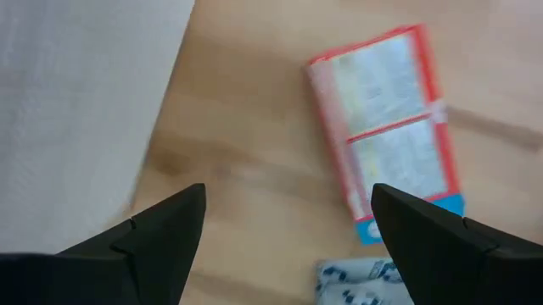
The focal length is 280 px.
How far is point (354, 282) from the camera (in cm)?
20.2
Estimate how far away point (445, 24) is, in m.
0.187
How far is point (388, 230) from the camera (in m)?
0.095
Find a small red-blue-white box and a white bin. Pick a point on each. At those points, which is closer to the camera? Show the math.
Small red-blue-white box: at (386, 127), depth ≈ 18.3 cm
White bin: at (76, 110), depth ≈ 20.6 cm
Comparison: 18.3 < 20.6
Closer to the camera: small red-blue-white box
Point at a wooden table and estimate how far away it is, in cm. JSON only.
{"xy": [254, 127], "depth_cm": 20.4}
